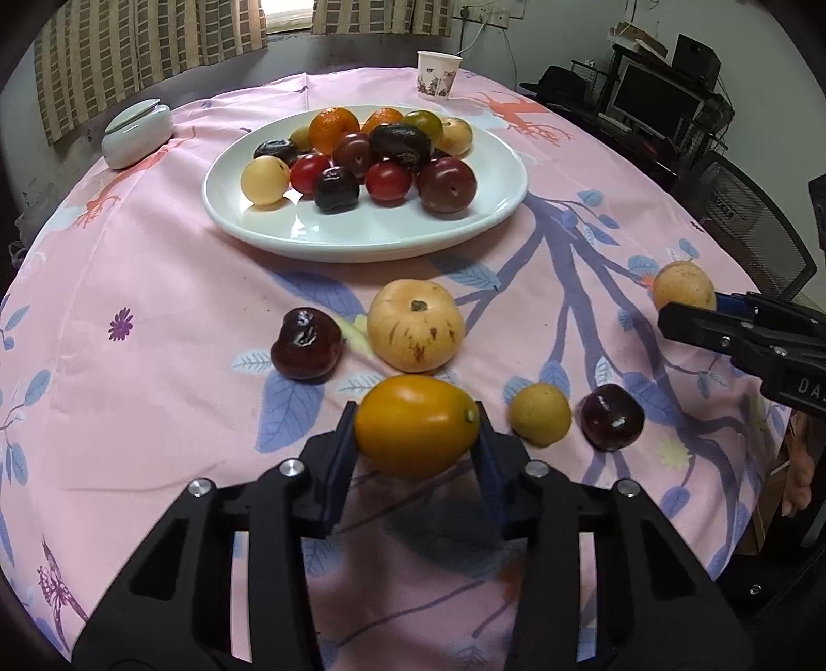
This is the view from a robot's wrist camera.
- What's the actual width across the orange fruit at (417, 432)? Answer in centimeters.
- 4.1 centimeters
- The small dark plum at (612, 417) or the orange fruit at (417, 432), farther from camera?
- the small dark plum
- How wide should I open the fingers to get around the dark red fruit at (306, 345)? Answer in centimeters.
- 2.9 centimeters
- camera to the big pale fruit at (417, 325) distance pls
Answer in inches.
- 5.0 inches
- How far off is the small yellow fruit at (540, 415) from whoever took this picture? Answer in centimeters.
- 11.6 centimeters
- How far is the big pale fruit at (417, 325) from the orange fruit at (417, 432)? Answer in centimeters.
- 4.6 centimeters
